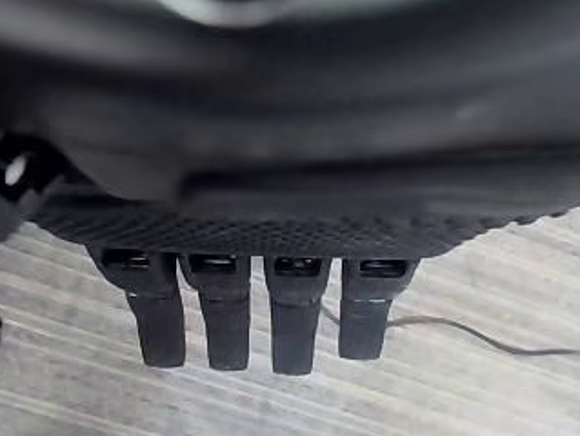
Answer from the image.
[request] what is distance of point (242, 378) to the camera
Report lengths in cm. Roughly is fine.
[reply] Approximately 54 cm
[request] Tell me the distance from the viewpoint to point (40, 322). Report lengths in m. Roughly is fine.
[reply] Approximately 0.52 m
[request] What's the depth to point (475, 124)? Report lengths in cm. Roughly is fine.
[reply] Approximately 6 cm
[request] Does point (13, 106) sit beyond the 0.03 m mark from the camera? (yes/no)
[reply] Yes
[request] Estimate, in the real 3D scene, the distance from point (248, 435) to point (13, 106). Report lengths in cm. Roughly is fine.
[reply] Approximately 52 cm
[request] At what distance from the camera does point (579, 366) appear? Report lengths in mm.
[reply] Approximately 589 mm
